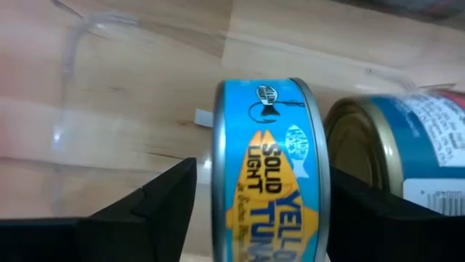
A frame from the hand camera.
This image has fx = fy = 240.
What is the fingertip distance to the blue-labelled tuna can @ 269,175 in m? Roughly is fine. Digits only.
0.04
